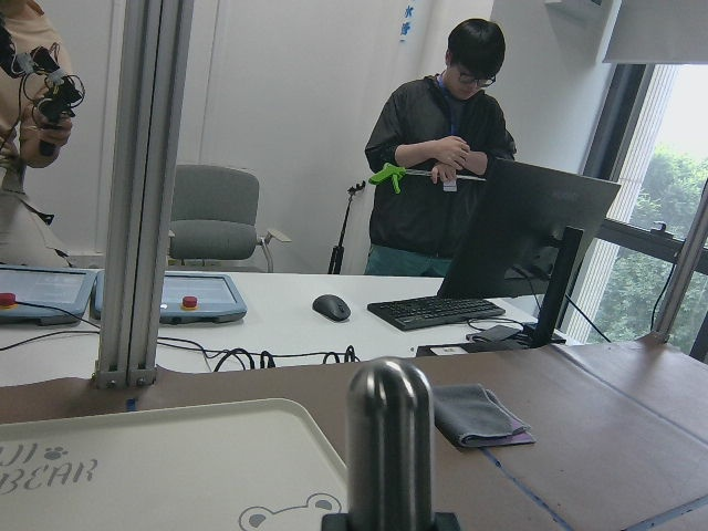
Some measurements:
Q: How far is pixel (247, 242) from me, looking through this camera? Tell me briefly.
A: Roughly 2.54 metres.
Q: How far is pixel (363, 336) from me, looking through this camera? Tell me briefly.
A: Roughly 1.18 metres.
Q: How far is pixel (3, 164) from me, looking through this camera? Tell me briefly.
A: Roughly 1.51 metres.
